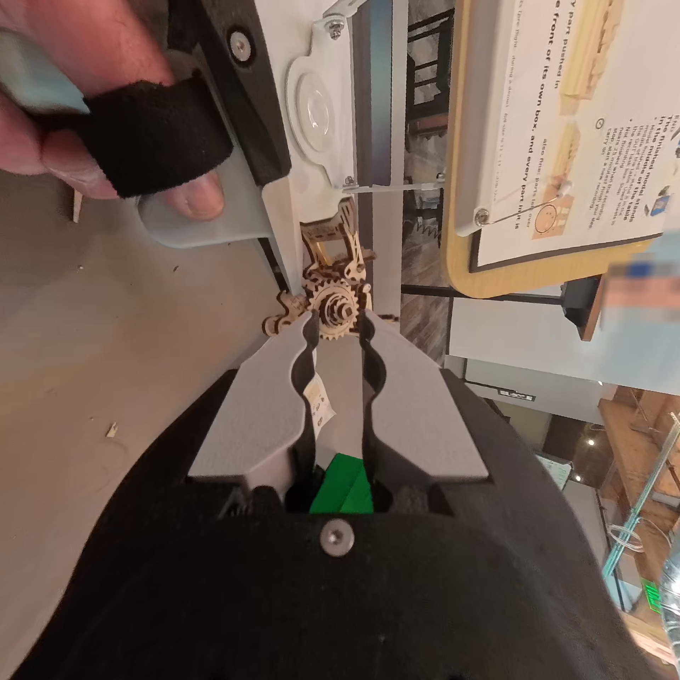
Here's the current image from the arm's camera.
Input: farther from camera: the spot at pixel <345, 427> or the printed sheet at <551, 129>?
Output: The farther one is the spot at pixel <345, 427>.
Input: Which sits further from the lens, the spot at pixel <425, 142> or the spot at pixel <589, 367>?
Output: I think the spot at pixel <589, 367>.
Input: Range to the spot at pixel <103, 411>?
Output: 177 millimeters, roughly.
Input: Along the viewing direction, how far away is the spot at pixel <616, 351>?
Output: The spot at pixel <616, 351> sits about 3638 millimeters away.
